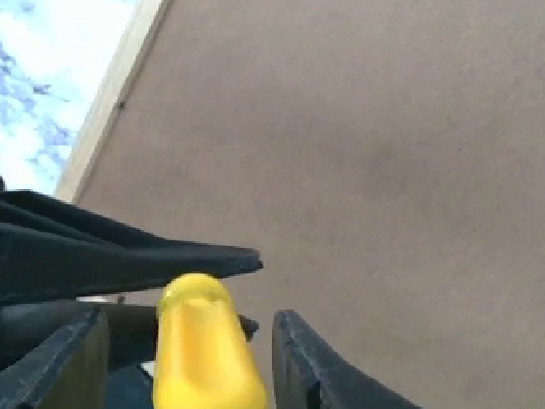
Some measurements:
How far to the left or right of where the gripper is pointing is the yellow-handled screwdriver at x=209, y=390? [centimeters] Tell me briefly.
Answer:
My estimate is 0.5 centimeters right.
